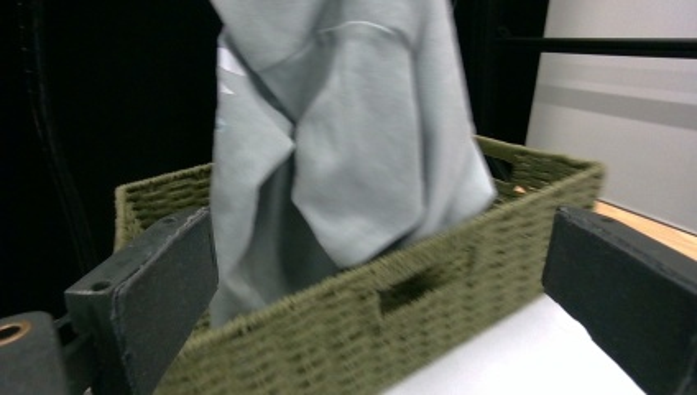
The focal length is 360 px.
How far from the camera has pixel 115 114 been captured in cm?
83.3

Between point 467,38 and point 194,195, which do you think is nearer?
point 194,195

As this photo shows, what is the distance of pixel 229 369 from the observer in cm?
19.5

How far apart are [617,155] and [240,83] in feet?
4.98

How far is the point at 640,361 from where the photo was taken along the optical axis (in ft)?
0.23

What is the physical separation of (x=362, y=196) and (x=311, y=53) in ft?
0.30

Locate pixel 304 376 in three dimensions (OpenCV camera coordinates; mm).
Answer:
(-27, 112, 222)

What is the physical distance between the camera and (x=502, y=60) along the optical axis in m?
1.31

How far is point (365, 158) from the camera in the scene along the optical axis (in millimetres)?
211

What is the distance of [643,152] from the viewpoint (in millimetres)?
1232

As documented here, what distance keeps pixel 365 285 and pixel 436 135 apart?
0.338 feet

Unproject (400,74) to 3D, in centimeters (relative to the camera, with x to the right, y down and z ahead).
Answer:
(3.0, -7.0, 20.4)

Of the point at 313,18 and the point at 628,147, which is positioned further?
the point at 628,147

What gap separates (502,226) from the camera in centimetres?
26.1

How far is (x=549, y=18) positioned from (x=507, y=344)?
4.705ft

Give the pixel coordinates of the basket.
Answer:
(395, 303)

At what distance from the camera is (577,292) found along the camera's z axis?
86 mm

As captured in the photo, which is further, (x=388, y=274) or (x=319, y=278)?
(x=319, y=278)

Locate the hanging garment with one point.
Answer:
[346,140]
